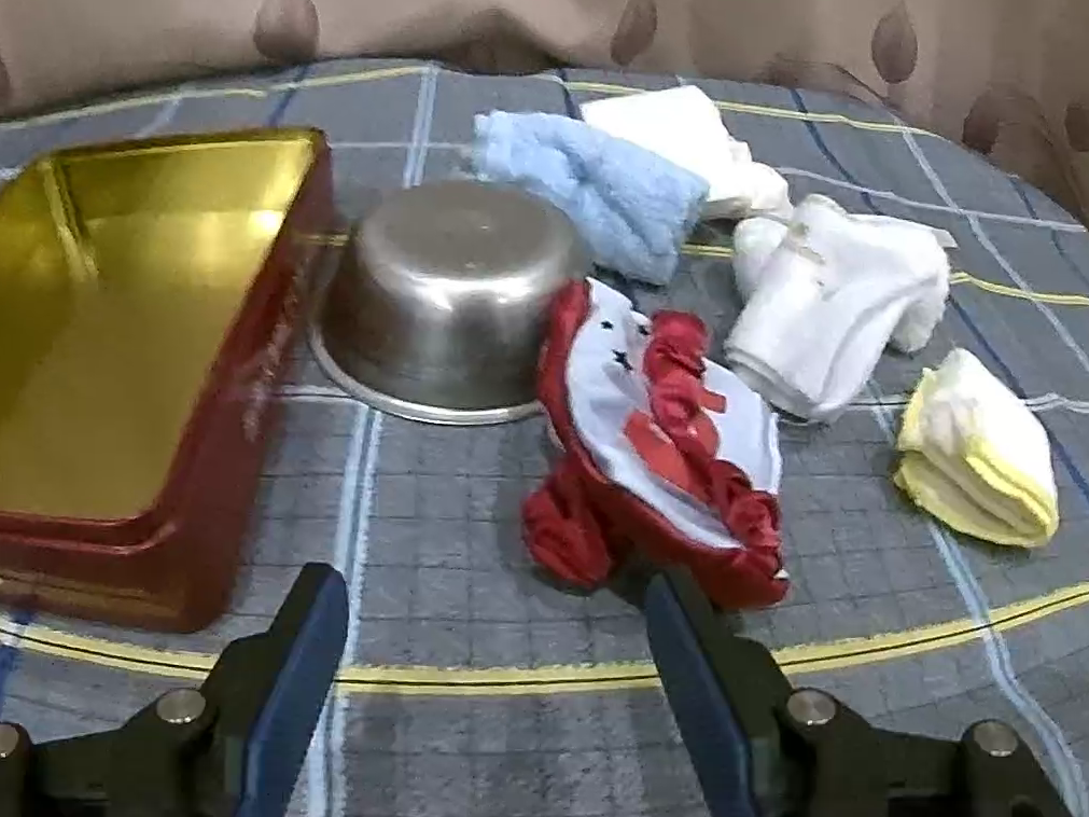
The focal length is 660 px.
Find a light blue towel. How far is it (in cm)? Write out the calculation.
Location: (634, 206)
Opposite edges: (475, 140), (687, 236)
Span in the image = sqrt((687 - 475)**2 + (236 - 140)**2) = 233 px
Actual span ~ 10.3 cm
Depth = focal length * actual span / span in the image = 660 * 10.3 / 233 = 29.2 cm
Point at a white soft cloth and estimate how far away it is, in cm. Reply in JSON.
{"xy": [843, 289], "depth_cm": 21.6}
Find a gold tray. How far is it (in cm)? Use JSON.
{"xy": [36, 371], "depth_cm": 23.2}
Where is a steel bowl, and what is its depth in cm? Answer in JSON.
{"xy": [431, 322], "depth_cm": 22.2}
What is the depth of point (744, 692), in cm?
7.7
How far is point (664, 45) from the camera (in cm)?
47.9
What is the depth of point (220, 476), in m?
0.164
